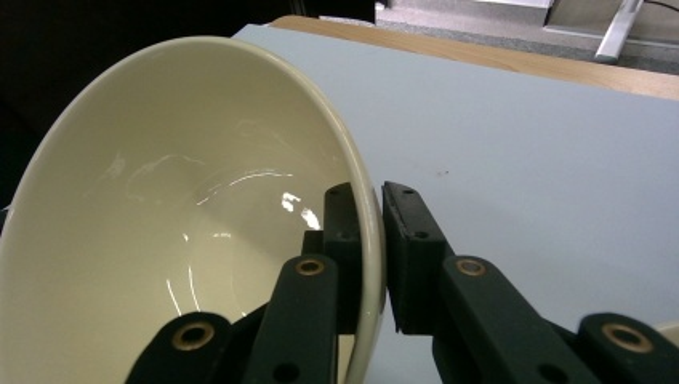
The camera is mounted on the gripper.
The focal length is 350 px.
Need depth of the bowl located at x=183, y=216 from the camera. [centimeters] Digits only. 18.6
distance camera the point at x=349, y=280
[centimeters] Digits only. 7.9
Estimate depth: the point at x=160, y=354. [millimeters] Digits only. 53
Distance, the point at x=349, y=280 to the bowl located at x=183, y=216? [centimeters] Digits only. 13.7
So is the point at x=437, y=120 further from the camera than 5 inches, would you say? yes
